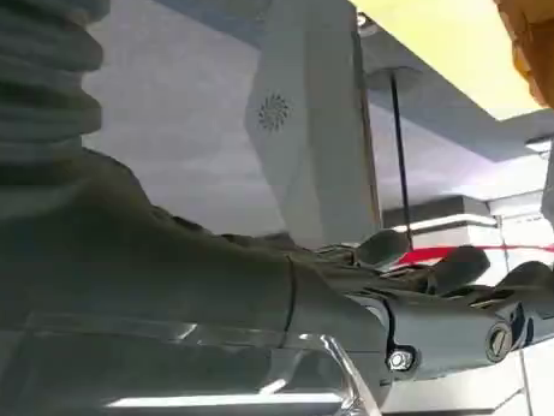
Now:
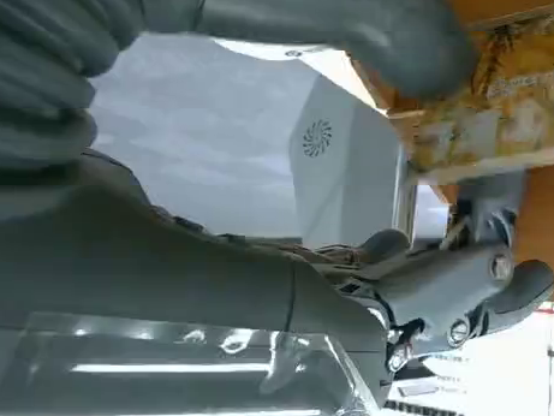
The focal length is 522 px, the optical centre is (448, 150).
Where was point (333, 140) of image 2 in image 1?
[290, 112]
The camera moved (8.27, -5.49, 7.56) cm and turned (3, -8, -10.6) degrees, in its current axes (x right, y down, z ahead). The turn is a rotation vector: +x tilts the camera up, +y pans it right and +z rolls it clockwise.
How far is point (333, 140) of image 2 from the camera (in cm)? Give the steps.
In image 1: (290, 112)
Lens distortion: small
With the camera's turn undone = (290, 112) rotated by (-3, 8, 10.6) degrees = (374, 119)
Disparity in x = 374 - 333 = 41 px
Pixels from centre = 374 - 448 = -74 px
Depth = (focal length · move right - pixels from centre · move ahead) / disparity = (522 · 8.27 - (-74) · 7.56) / 41 = (4316.94 - (-559.44)) / 41 = 4876.38 / 41 = 118.9 cm
